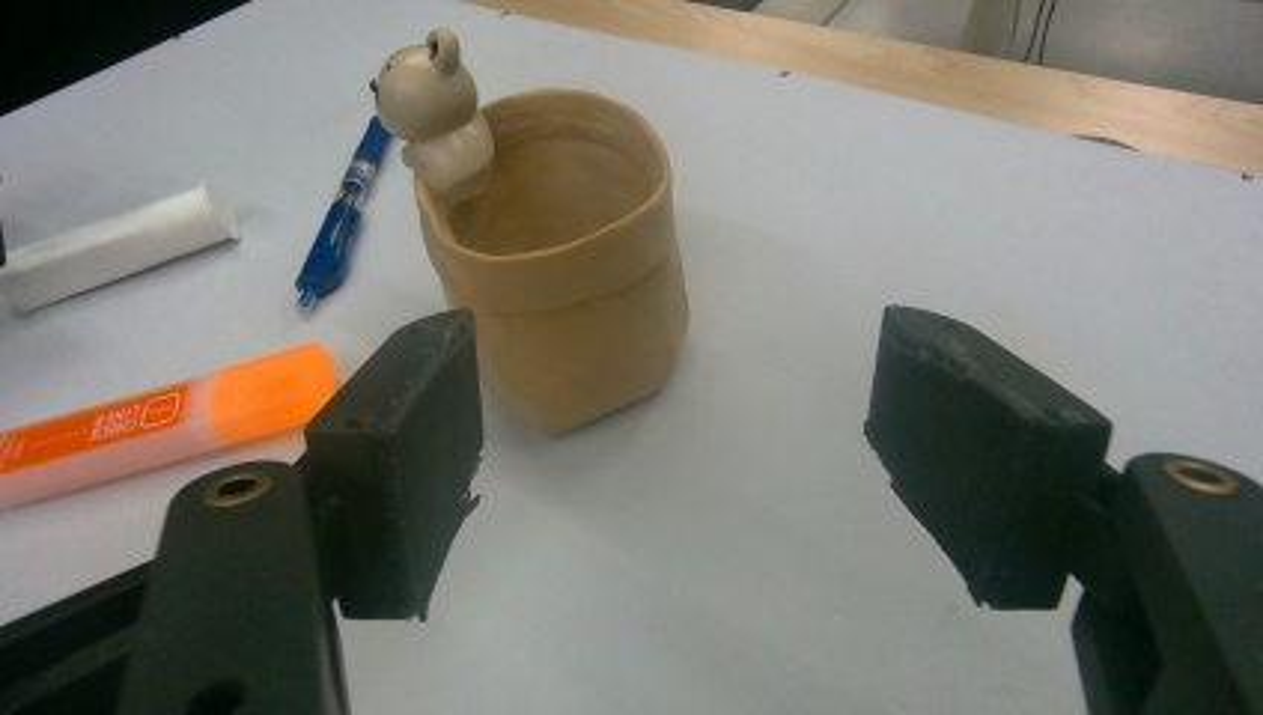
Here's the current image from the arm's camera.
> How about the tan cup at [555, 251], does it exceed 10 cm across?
No
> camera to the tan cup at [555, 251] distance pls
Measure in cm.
Around 14.7 cm.
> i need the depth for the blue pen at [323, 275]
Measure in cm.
I'd say 25.6 cm.
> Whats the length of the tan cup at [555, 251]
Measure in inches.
3.9 in or so.
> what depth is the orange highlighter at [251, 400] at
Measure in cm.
That's 20.5 cm.
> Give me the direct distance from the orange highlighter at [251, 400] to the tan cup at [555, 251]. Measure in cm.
They're about 12.4 cm apart.
